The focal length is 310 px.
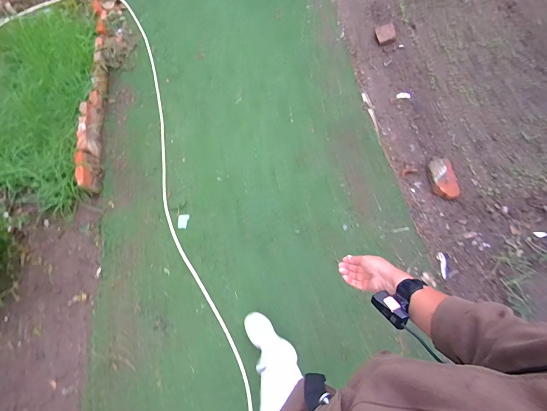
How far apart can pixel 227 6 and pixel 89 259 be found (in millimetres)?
2004

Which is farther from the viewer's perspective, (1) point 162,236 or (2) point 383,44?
(2) point 383,44

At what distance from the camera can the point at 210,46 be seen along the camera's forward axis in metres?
2.16

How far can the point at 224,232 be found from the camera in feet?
5.14

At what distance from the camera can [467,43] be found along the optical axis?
82.55 inches

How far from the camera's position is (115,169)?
5.652 ft

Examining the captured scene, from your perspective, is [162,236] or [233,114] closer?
[162,236]

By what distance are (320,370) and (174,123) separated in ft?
5.04

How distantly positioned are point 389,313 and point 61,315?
4.985 feet

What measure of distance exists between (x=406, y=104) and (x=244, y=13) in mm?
1333

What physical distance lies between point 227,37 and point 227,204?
51.48 inches

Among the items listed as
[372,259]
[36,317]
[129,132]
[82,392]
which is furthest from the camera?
[129,132]

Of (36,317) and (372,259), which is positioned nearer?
(372,259)

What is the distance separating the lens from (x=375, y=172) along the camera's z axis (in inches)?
67.36

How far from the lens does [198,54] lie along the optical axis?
6.960 feet

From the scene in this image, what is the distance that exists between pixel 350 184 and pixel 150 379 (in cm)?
132.9

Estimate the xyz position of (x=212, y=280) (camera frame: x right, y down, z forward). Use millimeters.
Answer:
(-298, 366, 1469)

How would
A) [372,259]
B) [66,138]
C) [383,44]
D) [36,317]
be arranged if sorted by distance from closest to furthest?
[372,259] < [36,317] < [66,138] < [383,44]

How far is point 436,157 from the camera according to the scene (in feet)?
5.48

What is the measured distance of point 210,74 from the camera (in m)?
2.05

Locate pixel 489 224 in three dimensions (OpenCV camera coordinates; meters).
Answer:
(1.093, 0.100, 1.567)

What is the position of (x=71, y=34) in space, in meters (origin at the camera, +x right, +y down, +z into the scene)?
(-1.276, -1.077, 1.950)

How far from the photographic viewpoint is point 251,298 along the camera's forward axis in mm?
1427
